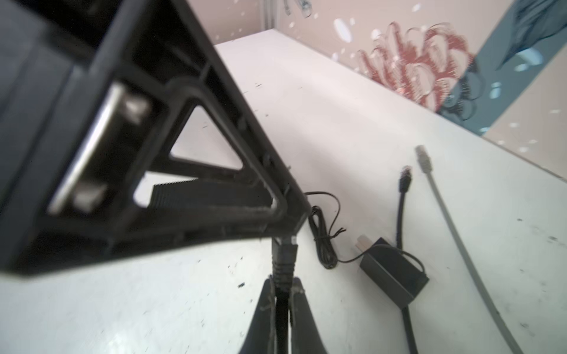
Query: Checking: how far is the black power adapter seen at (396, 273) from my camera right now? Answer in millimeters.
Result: 176
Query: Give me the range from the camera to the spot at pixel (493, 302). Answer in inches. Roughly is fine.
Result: 8
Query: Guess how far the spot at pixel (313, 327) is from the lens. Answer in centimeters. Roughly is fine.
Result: 7
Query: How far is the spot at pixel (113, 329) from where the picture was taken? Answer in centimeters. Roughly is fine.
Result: 18
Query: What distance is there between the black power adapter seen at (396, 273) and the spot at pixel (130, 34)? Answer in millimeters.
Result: 218
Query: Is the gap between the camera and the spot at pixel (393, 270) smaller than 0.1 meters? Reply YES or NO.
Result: NO.
